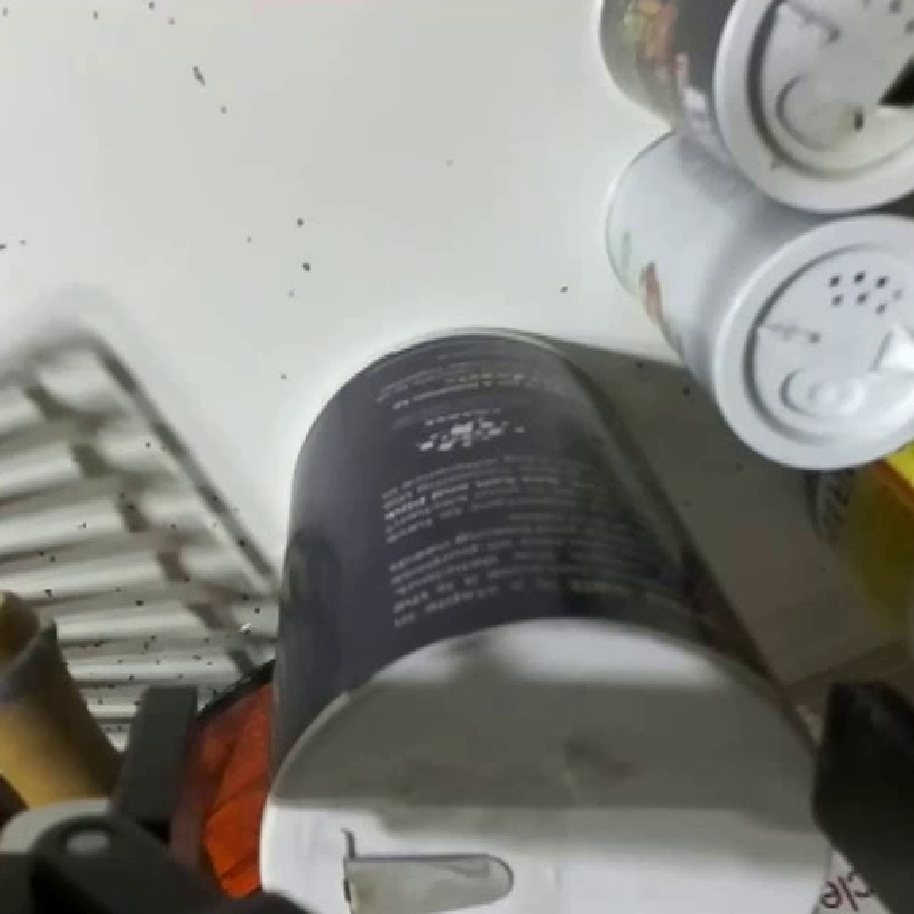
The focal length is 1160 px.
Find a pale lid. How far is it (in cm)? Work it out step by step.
Position in the image: (538, 814)
Endpoints: (262, 822), (810, 786)
Apparent span = √((810 - 262)² + (822 - 786)²) = 549 px
True span ≈ 7.6 cm
Depth = focal length · true span / apparent span = 1160 · 7.6 / 549 = 16.1 cm
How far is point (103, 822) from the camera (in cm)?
11.7
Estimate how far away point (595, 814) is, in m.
0.162
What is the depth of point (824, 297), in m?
0.177
